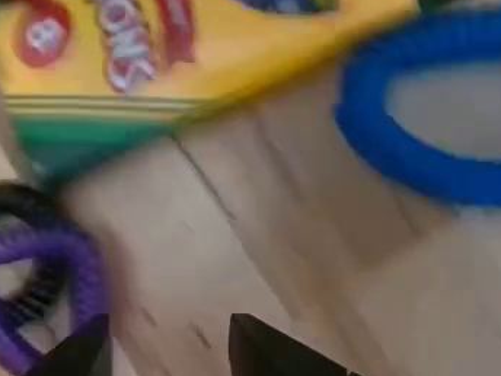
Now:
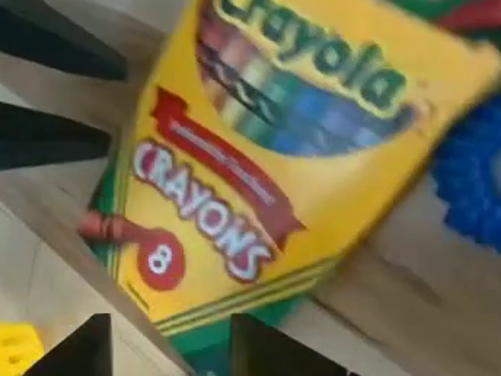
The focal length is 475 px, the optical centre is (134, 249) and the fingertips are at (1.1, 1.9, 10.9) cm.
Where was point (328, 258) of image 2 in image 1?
[201, 100]
